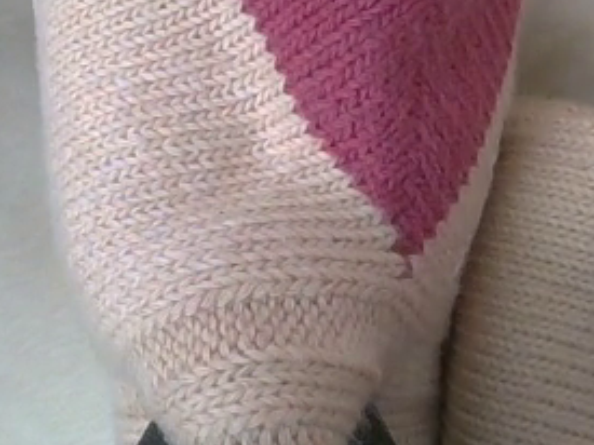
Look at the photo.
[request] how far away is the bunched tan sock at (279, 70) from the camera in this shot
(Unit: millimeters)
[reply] Roughly 85 mm from the viewpoint.
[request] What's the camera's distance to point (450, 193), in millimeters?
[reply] 88 mm, roughly.
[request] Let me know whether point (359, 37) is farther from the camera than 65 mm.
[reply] yes
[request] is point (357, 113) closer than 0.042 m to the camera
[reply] no
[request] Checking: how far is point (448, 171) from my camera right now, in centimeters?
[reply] The depth is 8.7 cm.
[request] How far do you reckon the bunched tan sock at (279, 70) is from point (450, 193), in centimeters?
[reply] Somewhere around 2.1 cm.
